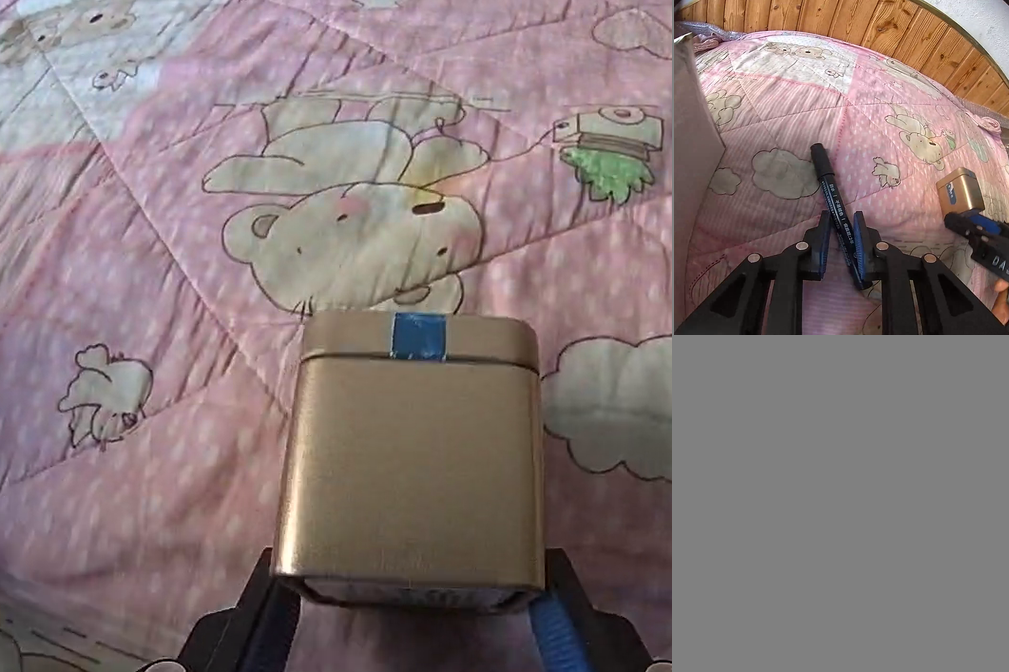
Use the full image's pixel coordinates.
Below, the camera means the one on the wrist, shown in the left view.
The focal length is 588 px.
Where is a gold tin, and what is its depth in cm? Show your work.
Position in the image: (412, 466)
Opposite edges: (286, 453), (543, 462)
Size in pixels = √((543 − 286)² + (462 − 453)²) = 257 px
True size ≈ 4.6 cm
Depth = focal length × true size / size in pixels = 588 × 4.6 / 257 = 10.5 cm
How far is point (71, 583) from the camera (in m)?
0.14
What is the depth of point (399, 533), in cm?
9.5
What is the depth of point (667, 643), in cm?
12.2
